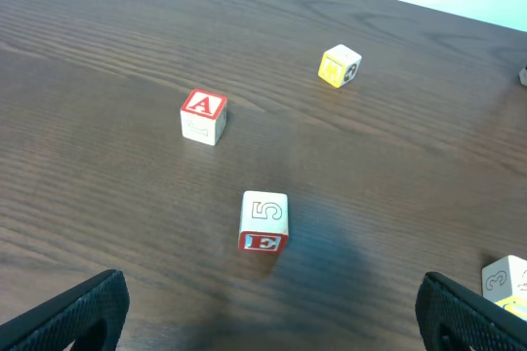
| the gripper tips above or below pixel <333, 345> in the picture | above |
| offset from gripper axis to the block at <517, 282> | 16.2 centimetres right; 7.9 centimetres down |
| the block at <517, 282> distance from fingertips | 19.8 centimetres |
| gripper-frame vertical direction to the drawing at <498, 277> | down |
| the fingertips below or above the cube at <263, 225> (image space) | below |
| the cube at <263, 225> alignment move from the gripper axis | 0.3 centimetres left; 4.3 centimetres down |
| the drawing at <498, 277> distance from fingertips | 20.4 centimetres |
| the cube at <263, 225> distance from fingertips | 10.3 centimetres |
